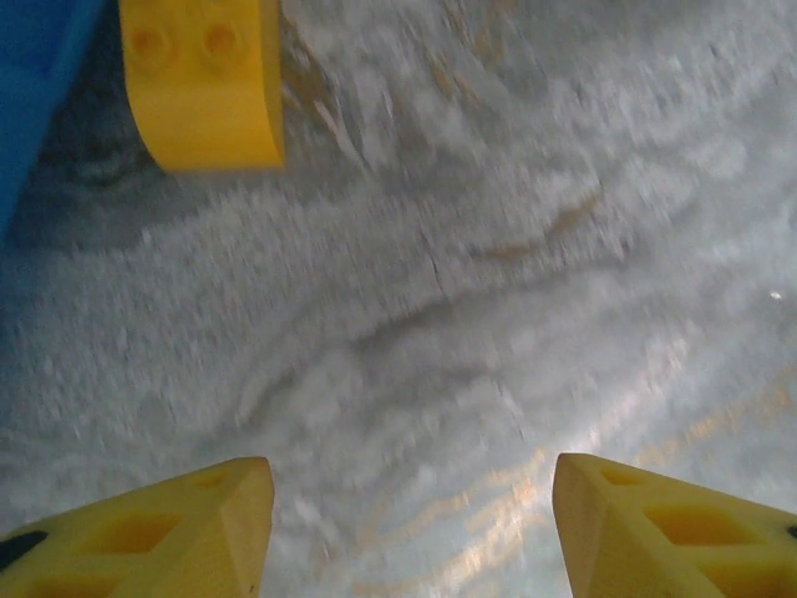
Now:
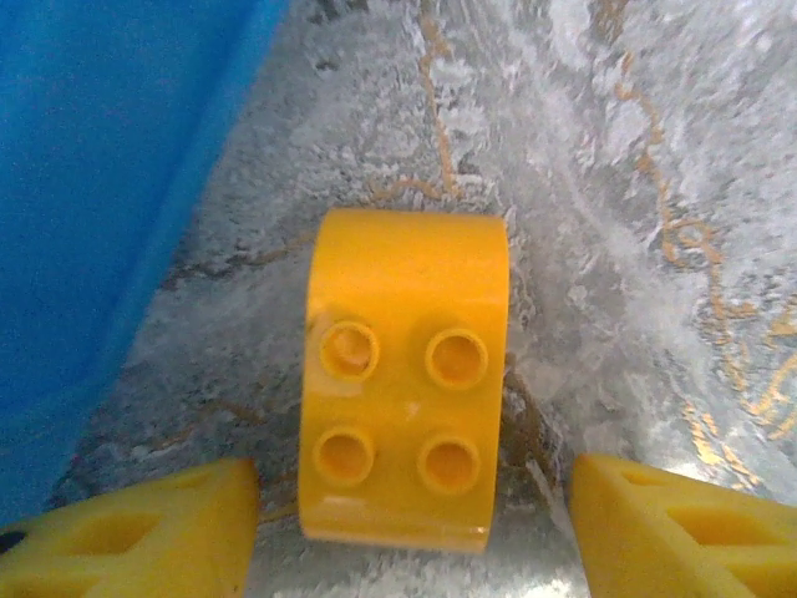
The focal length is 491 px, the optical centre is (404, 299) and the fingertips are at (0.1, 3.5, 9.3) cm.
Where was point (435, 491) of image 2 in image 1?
[213, 61]
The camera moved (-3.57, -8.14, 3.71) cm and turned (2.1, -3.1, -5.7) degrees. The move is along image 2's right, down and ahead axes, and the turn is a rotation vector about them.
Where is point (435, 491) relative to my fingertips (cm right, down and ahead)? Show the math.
In image 1: (213, 61)
Lens distortion: small
Without the rotation = (213, 61) rotated by (-2.1, 3.1, 5.7) degrees = (269, 71)
Disparity in y = 71 - 491 = -420 px
Pixels from centre = 71 - 299 = -228 px
Depth = (focal length * move down - pixels from centre * move ahead) / disparity = (491 * (-8.14) - (-228) * 3.71) / (-420) = (-3996.74 - (-845.88)) / (-420) = -3150.86 / (-420) = 7.5 cm
Right of the camera = (x - centre x) * depth / focal length = (435 - 404) * 7.5 / 491 = 0.5 cm
Down from the camera = (y - centre y) * depth / focal length = (491 - 299) * 7.5 / 491 = 2.9 cm
Offset = (right, down, depth) - fingertips = (0.5, 2.9, 7.5) - (0.1, 3.5, 9.3) = (0.4, -0.6, -1.8) cm
Is that point where the fingertips would close? maybe
